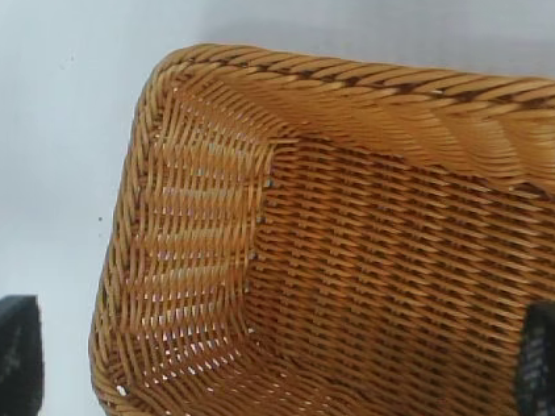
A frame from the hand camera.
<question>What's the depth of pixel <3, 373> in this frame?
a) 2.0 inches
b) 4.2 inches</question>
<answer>b) 4.2 inches</answer>
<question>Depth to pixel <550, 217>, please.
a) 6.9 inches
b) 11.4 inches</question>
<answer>b) 11.4 inches</answer>
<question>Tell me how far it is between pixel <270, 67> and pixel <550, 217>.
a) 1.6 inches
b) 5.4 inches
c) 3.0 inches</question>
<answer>b) 5.4 inches</answer>
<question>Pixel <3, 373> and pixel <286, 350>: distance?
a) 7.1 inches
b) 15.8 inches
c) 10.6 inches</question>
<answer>c) 10.6 inches</answer>
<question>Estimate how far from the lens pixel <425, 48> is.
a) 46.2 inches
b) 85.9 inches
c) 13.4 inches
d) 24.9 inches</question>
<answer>c) 13.4 inches</answer>
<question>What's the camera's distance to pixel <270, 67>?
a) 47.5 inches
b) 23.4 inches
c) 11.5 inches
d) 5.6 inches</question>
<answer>c) 11.5 inches</answer>
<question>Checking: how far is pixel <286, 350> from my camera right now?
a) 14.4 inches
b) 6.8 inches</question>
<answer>a) 14.4 inches</answer>
